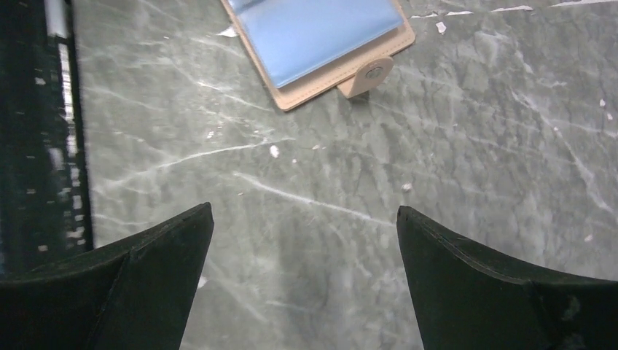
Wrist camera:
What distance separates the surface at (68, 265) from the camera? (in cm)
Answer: 8
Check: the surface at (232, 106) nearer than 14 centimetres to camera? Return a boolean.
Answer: False
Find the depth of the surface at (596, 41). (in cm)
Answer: 21
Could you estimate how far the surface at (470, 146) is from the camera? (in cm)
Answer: 22
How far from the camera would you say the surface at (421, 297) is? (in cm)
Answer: 11
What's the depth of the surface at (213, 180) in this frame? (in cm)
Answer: 22
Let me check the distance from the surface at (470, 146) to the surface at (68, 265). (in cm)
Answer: 22
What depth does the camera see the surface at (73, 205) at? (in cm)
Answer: 22
